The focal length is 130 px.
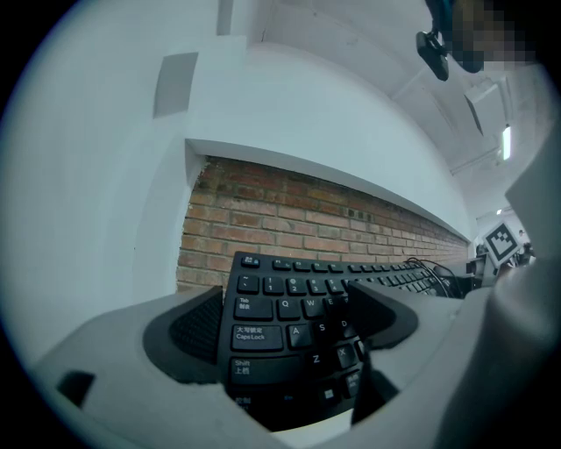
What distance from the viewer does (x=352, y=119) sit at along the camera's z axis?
49.8cm

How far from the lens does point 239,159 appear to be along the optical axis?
467 millimetres

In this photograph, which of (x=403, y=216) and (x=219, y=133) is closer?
(x=219, y=133)

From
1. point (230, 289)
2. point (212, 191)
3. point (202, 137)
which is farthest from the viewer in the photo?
point (212, 191)

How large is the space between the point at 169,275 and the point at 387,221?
3.570ft

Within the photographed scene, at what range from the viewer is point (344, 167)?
1.554 ft

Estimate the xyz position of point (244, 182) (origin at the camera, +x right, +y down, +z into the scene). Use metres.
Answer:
(-0.160, -0.165, 0.516)

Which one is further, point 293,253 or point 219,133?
point 293,253

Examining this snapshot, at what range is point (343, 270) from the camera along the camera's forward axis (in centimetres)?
11.1

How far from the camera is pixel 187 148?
1.209 feet

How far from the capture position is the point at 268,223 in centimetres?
50.8

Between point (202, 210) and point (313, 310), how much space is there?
50.4cm

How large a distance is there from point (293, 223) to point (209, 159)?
1.486 feet

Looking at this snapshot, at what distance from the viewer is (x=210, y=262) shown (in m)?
0.425

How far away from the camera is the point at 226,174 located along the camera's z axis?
0.503m

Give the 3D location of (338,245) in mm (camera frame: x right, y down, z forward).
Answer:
(250, 99, 569)

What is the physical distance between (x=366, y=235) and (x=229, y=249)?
2.139 feet
